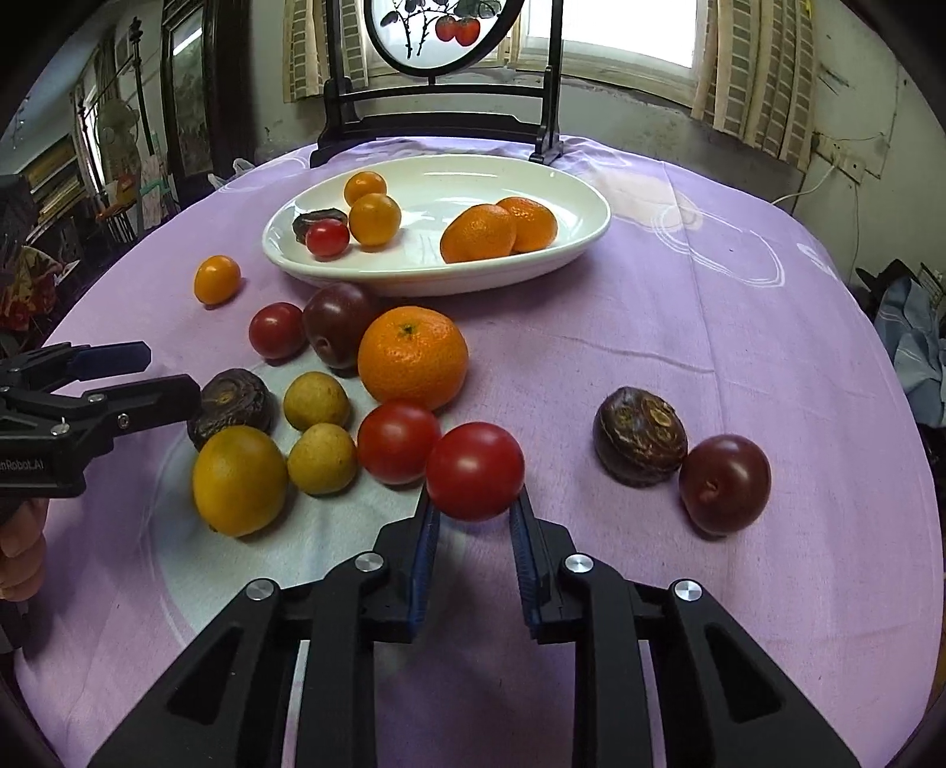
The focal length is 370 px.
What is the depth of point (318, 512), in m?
0.12
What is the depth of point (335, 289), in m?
0.15
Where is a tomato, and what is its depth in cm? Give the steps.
Position in the image: (478, 465)
Opposite edges: (475, 422), (475, 521)
Apparent size = 521 − 422 = 99 px
Real size ≈ 3.0 cm
Distance from the camera = focal length × real size ÷ apparent size = 370 × 3.0 ÷ 99 = 11.2 cm
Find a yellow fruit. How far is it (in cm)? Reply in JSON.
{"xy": [237, 481], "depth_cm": 10.1}
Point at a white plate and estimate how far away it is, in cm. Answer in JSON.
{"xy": [431, 188], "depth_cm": 30.3}
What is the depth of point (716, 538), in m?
0.12
